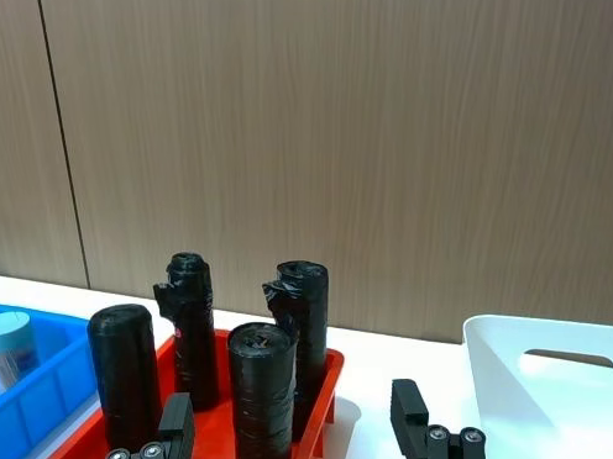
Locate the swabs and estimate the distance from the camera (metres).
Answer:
(6, 346), 0.466 metres

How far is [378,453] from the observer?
0.439 meters

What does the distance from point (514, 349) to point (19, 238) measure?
28.64 inches

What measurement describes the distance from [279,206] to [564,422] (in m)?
0.384

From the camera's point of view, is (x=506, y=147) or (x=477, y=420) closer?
(x=477, y=420)

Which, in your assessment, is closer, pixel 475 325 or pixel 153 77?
pixel 475 325

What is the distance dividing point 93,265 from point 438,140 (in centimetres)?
53.3

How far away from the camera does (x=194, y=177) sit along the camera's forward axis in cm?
64.1

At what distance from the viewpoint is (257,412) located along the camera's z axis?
311 millimetres

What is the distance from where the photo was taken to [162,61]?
1.976ft

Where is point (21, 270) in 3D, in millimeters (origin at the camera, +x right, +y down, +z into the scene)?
(-472, 68, 776)

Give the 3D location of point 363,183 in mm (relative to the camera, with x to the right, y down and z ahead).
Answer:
(68, -55, 585)

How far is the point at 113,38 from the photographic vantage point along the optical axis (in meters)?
0.610

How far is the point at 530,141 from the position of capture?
0.525m

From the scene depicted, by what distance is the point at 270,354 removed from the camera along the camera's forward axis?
29.7 centimetres

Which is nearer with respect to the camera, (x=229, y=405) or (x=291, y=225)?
(x=229, y=405)

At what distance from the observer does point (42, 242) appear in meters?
0.745

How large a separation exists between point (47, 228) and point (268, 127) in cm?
40.2
